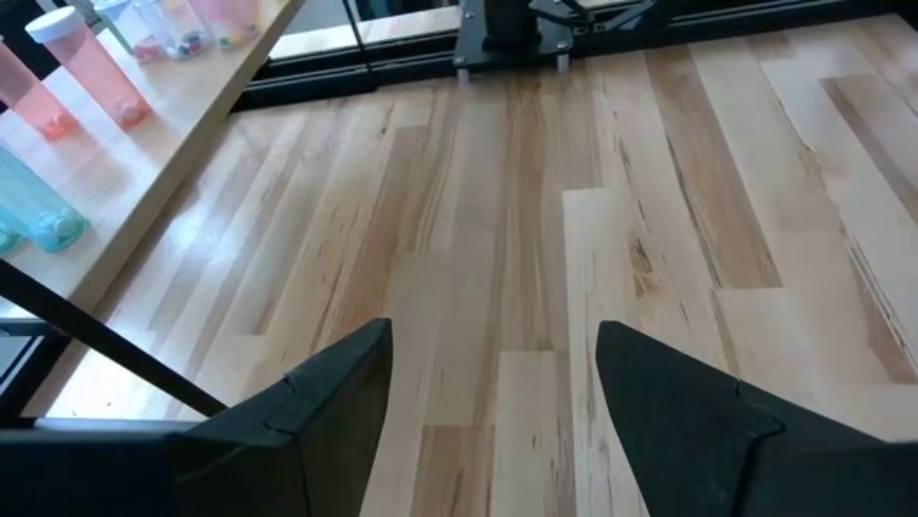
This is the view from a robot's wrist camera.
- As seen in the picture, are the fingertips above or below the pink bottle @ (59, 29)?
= below
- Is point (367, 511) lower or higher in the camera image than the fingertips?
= lower
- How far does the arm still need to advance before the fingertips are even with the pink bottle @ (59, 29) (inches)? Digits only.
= 7.2
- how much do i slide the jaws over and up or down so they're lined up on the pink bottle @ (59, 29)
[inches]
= left 9.1, then up 3.5
